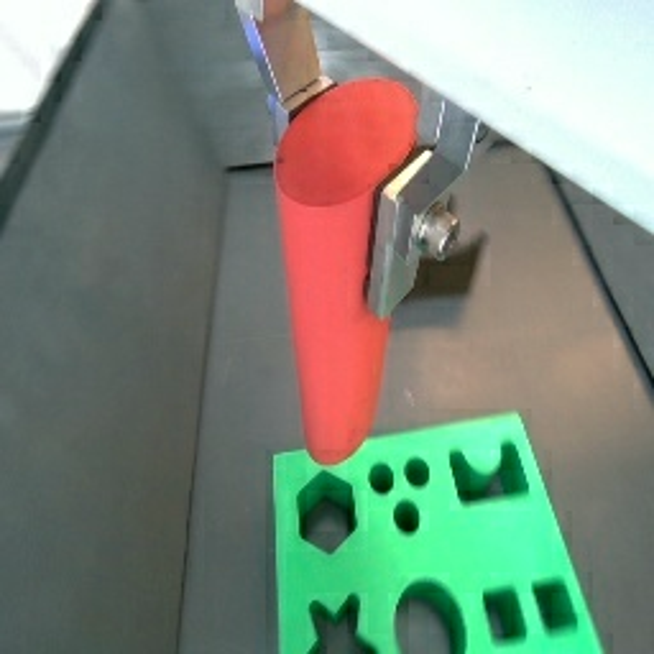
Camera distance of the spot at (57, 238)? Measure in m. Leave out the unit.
0.380

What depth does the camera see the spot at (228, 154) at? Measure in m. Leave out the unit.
0.630

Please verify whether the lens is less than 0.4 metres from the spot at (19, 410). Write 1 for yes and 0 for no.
1

